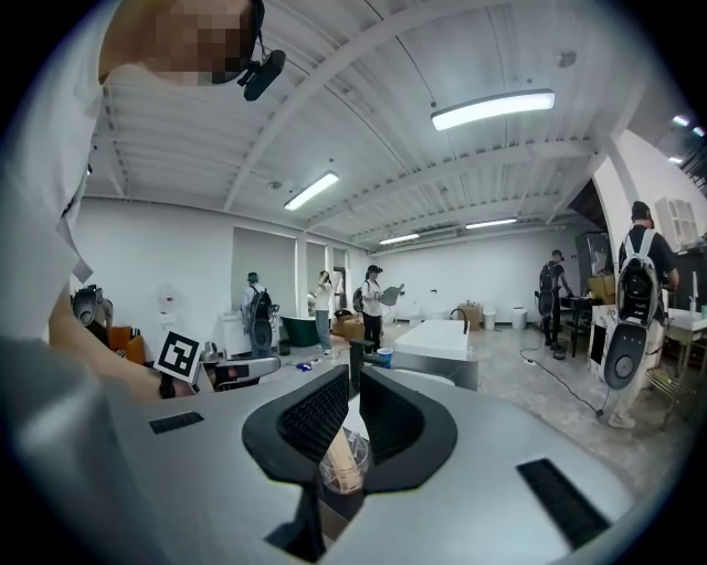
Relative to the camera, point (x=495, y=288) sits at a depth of 3.72 metres.
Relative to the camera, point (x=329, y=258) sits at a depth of 4.89 metres.
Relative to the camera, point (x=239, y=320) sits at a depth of 2.49 metres.
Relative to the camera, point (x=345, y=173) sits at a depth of 2.28 metres.
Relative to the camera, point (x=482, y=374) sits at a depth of 1.75 metres.
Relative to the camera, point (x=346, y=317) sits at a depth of 4.15 metres.
